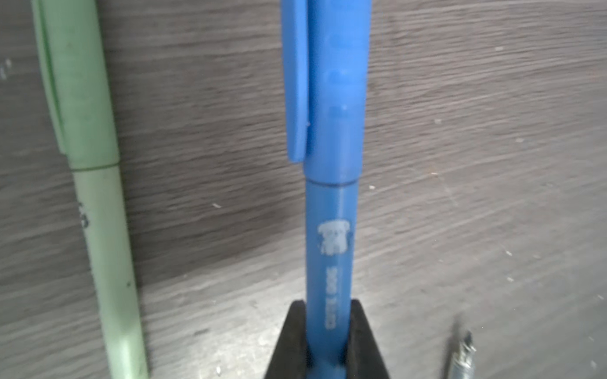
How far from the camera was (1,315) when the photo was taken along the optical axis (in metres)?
0.11

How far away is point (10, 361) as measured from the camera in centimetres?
11.2

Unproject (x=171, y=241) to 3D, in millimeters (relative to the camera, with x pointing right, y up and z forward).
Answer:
(-48, -17, 116)

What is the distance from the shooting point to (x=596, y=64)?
0.504 feet

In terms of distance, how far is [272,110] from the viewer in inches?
4.55

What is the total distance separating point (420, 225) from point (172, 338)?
0.372ft

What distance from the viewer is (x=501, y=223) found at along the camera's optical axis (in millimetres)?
154

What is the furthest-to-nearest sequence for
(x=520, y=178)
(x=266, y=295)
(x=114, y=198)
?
(x=520, y=178)
(x=266, y=295)
(x=114, y=198)

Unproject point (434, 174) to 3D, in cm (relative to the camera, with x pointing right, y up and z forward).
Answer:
(6.3, 0.7, 13.9)

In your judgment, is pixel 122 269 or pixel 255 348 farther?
pixel 255 348

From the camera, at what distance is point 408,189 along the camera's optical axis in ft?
0.45

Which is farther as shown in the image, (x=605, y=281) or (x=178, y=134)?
(x=605, y=281)

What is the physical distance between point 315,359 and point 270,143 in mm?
71

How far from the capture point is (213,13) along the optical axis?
104mm

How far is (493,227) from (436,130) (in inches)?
2.41

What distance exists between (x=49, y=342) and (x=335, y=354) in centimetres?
10.2

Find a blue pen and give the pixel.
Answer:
(330,241)

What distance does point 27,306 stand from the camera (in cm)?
10.9
